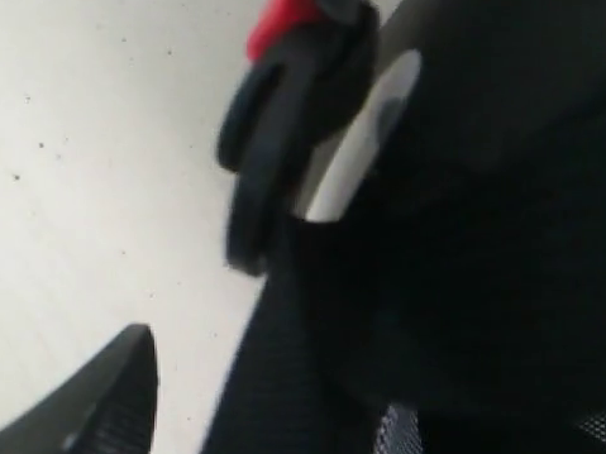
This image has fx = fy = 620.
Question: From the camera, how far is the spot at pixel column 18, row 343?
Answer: 8.2 in.

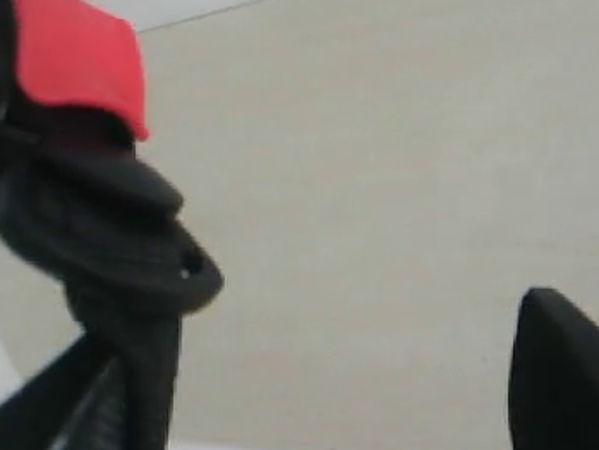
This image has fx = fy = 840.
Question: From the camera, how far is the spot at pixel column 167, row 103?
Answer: 24.6 in.

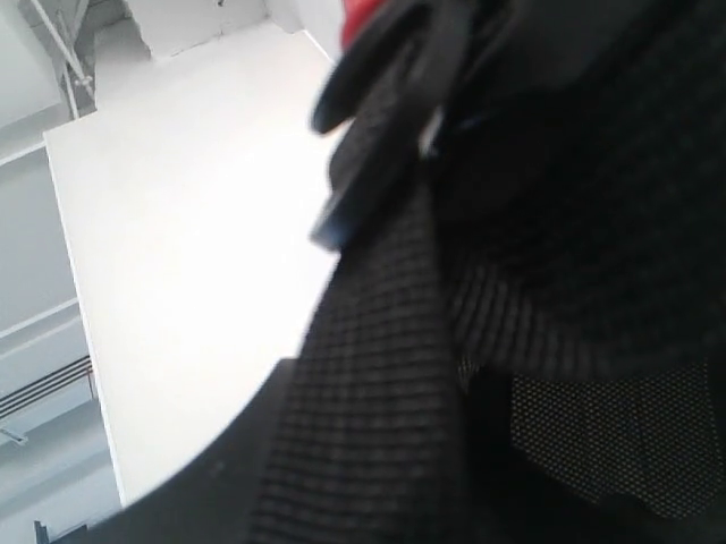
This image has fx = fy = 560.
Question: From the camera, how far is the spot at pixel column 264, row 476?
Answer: 2.9 in.

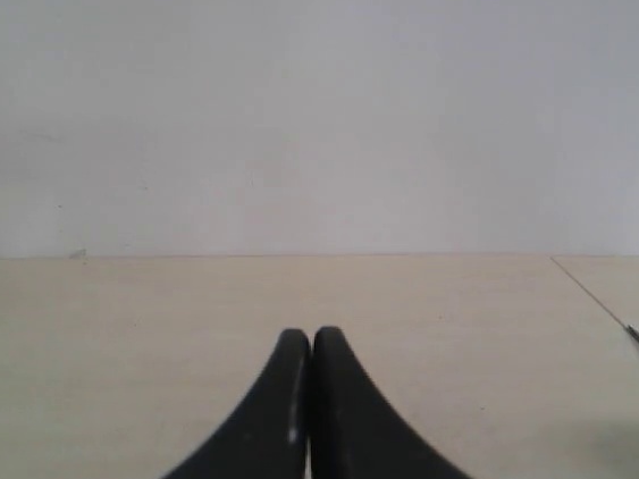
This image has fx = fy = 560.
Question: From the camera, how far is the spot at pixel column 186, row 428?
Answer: 16.8 in.

